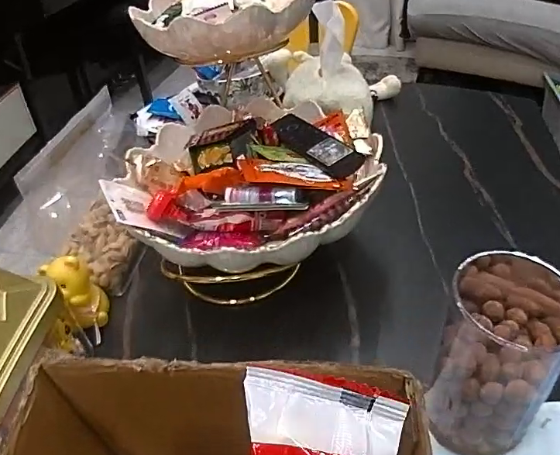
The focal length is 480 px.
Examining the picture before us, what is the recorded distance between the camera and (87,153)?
54.0 cm

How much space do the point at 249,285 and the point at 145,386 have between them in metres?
0.248

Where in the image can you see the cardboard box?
(123, 446)

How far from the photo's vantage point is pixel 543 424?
1.120ft

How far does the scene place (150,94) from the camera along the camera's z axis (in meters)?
1.967

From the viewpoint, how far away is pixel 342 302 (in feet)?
1.580

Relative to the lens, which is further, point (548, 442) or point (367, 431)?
point (548, 442)

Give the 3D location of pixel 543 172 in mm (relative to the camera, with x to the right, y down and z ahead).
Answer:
(393, -106, 654)

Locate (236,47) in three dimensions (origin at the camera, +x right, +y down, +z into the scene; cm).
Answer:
(-4.4, -18.0, 44.8)

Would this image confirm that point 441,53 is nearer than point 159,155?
No

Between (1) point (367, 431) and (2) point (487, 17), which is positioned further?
(2) point (487, 17)

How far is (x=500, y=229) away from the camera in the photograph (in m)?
0.554

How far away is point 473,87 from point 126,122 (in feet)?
4.901

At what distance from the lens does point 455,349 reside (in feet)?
0.990

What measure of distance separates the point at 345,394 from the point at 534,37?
1750 millimetres

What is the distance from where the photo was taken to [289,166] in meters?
0.458

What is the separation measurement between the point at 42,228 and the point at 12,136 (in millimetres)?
1227

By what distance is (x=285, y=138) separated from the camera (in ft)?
1.719
